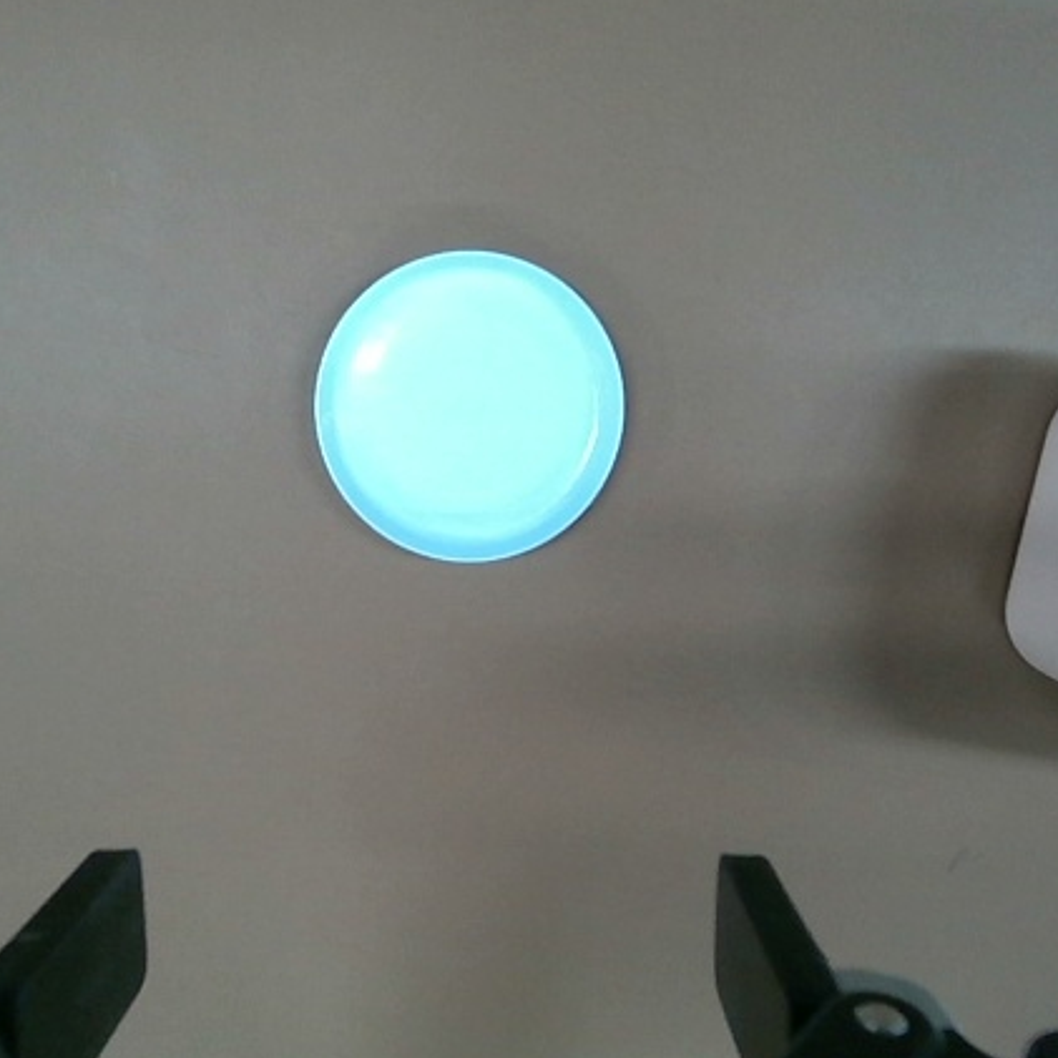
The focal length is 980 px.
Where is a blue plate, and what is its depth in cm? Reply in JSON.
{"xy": [473, 405], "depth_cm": 59.9}
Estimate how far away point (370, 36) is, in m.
0.57
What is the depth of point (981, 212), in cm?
59.9
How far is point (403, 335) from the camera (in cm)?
59.1
